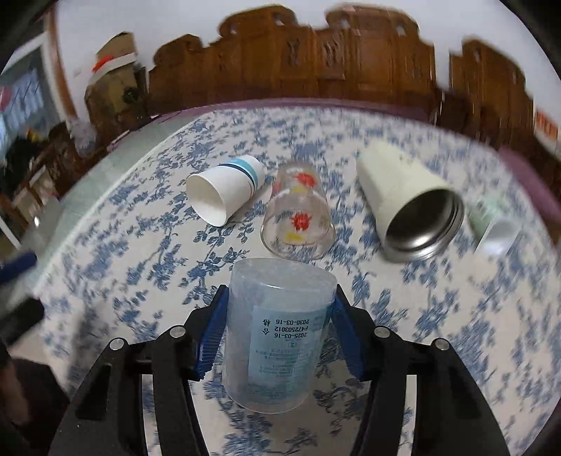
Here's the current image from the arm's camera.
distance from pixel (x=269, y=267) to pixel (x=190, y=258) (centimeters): 15.1
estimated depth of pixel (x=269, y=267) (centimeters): 11.2
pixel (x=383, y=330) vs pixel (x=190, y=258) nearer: pixel (x=383, y=330)
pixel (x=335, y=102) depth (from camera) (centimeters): 94.9
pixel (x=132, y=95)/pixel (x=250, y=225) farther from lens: pixel (x=132, y=95)
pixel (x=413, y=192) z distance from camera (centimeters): 14.2
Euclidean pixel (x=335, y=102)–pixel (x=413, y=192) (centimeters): 106.2
